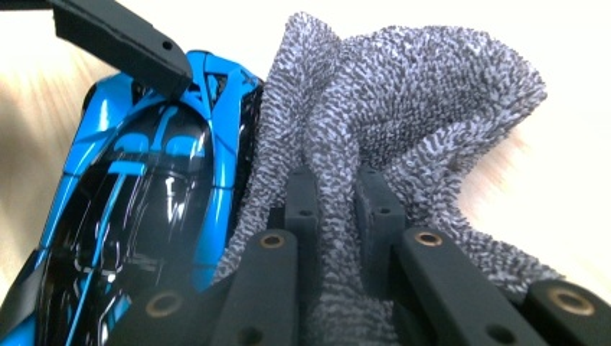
> If I'm looking through this camera, how far away is point <342, 313>? Report lengths in millimeters. Answer in JSON.
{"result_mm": 70}
> Measure how far point <342, 313> and the cloth at <402, 108> are from each other. Report lengths in millimeters. Answer in JSON.
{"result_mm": 54}
> I need the actual distance from point <137, 212> to point <278, 130>, not the on-screen one. Report lengths in millimeters. Answer in JSON.
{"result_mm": 47}
> Which object, the cloth at <402, 108> or point <597, 154>, has more distance to the camera? Answer in JSON.
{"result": "point <597, 154>"}
> In three-dimensional space, how far apart are point <273, 74> and point <597, 154>? Report lengths in millimeters. Answer in JSON.
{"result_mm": 129}
> How far is point <88, 77> away from point <239, 191>? Report lengths in millimeters. Answer in JSON.
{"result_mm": 111}
> Point <88, 77> nearer to the lens than point <278, 130>? Answer in JSON.
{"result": false}
